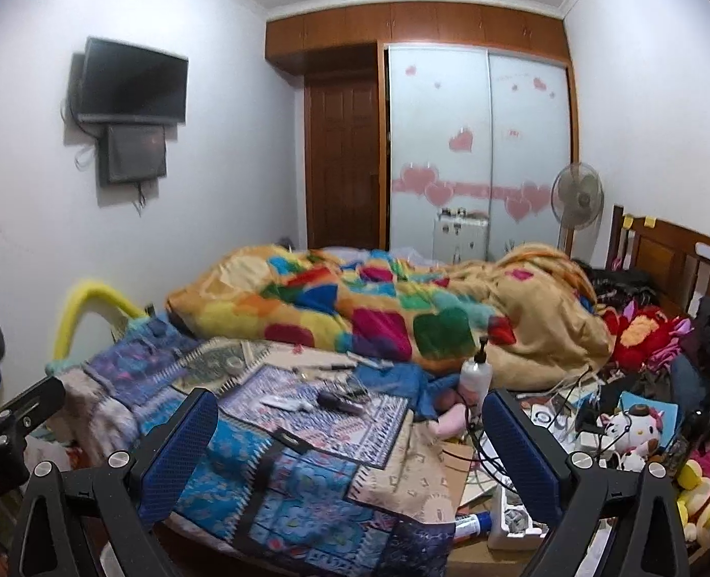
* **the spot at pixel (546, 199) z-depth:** 2.032 meters
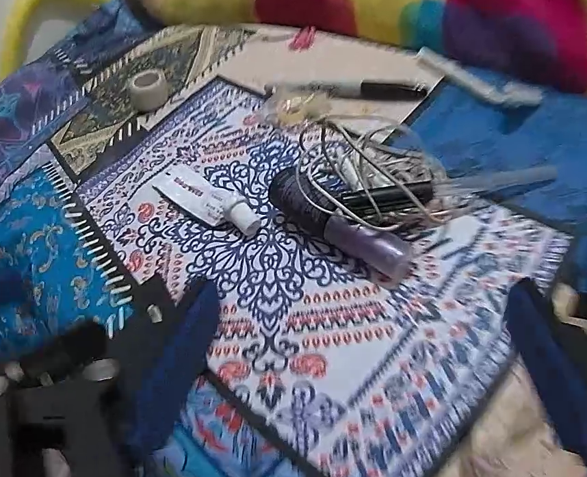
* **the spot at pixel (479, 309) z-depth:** 0.186 meters
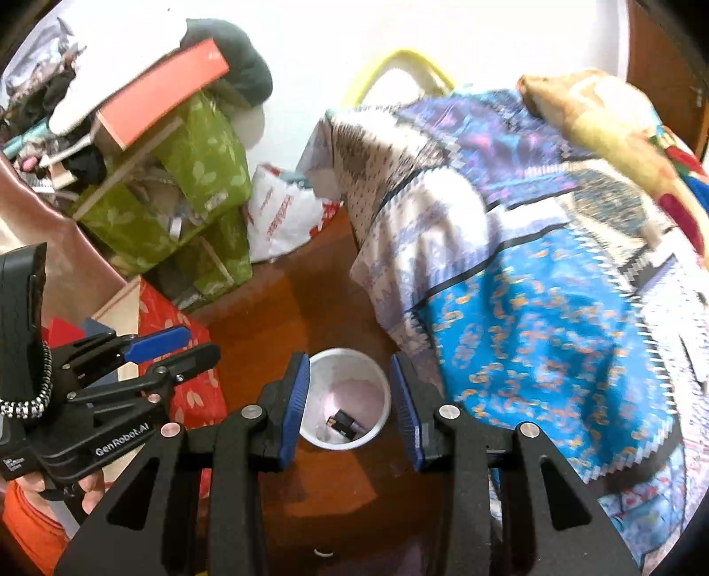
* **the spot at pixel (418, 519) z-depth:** 0.437 meters
